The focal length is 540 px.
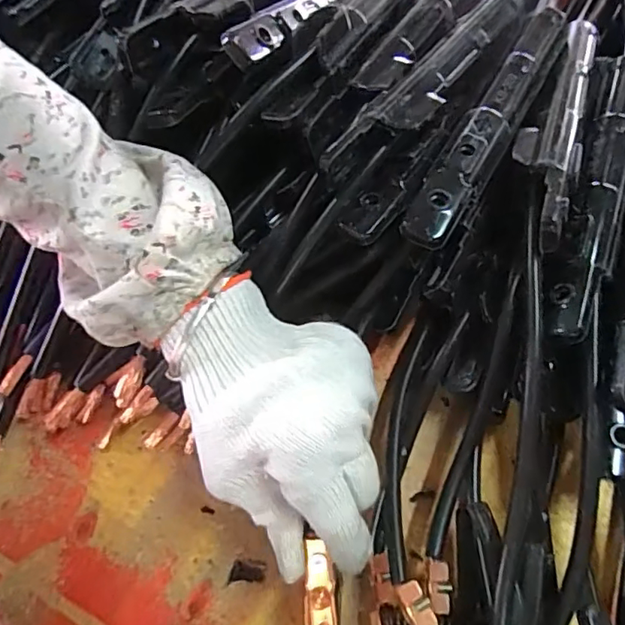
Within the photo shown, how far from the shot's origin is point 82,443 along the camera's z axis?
344 mm

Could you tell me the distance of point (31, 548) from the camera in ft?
1.063

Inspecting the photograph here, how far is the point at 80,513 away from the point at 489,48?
0.364 meters

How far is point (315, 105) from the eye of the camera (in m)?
0.293

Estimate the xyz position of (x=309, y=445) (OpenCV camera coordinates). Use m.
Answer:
(0.000, 0.054, 0.228)

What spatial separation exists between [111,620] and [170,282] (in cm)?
18.7

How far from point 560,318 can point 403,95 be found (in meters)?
0.145

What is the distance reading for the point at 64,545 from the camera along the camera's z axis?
32.2cm

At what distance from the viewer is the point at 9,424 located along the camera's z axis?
1.129 ft

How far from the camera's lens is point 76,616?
1.010 feet

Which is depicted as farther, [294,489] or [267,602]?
[267,602]

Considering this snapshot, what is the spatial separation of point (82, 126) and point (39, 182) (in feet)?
0.114

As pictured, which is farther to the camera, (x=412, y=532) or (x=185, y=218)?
(x=412, y=532)

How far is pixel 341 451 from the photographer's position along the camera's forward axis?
0.774 feet

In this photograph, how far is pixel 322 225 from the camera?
0.290m

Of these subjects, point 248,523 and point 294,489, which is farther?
point 248,523

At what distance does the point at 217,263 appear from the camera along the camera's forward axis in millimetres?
270

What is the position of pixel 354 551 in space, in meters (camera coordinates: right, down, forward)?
(0.021, 0.108, 0.251)

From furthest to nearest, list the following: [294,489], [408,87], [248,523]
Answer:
1. [248,523]
2. [408,87]
3. [294,489]

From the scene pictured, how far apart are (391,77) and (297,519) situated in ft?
0.788

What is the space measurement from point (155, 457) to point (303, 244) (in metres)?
0.156

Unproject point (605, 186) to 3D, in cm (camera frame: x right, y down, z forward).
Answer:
(16.0, -6.9, 27.2)

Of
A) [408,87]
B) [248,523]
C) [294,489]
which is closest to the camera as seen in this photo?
[294,489]
